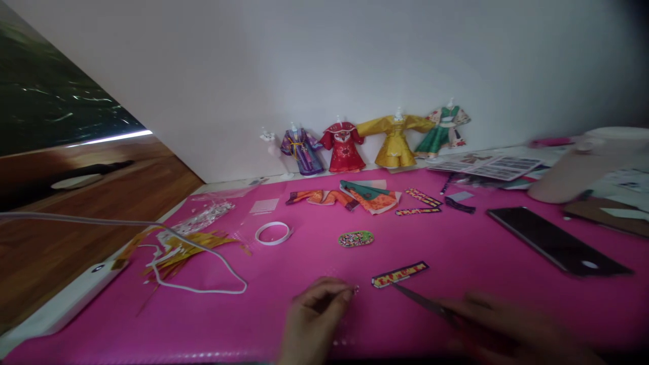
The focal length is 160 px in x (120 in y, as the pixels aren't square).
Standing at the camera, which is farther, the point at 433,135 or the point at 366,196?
the point at 433,135

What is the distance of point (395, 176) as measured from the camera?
21.76 inches

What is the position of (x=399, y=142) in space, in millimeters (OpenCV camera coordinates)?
(225, -181, 516)

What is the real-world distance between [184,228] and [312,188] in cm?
41.0

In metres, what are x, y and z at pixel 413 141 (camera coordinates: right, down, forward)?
(0.314, -0.219, 0.599)

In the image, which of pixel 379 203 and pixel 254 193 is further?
pixel 254 193

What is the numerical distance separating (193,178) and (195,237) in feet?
1.379

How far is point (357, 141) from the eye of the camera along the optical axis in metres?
0.581

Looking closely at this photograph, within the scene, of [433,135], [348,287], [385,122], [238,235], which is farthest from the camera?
[433,135]

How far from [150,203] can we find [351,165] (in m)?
0.728

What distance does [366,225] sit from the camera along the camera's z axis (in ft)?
1.247

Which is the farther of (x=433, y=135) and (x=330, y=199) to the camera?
(x=433, y=135)

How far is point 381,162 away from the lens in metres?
0.580

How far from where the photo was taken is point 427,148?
608 millimetres

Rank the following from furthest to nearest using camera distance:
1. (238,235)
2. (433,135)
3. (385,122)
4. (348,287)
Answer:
(433,135) > (385,122) > (238,235) > (348,287)

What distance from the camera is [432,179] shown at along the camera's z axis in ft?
1.659

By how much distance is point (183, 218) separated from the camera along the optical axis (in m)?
0.521

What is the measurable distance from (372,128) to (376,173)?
209 mm

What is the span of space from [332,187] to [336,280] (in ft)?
1.161

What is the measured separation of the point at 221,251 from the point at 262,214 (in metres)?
0.149

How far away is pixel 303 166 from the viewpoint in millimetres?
623

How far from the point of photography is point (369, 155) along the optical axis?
64.4 cm

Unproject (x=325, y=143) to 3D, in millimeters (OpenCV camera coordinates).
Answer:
(-17, -195, 561)
